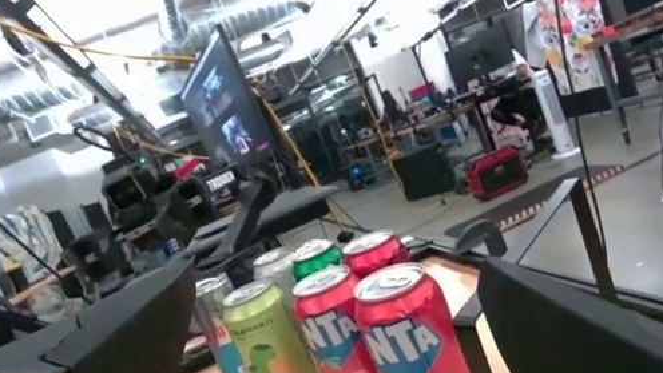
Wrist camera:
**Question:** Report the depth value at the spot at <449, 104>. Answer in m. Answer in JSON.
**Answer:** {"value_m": 4.95}

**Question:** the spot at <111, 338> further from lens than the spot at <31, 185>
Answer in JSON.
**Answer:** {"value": false}

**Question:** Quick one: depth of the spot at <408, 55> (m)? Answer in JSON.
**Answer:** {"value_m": 5.29}

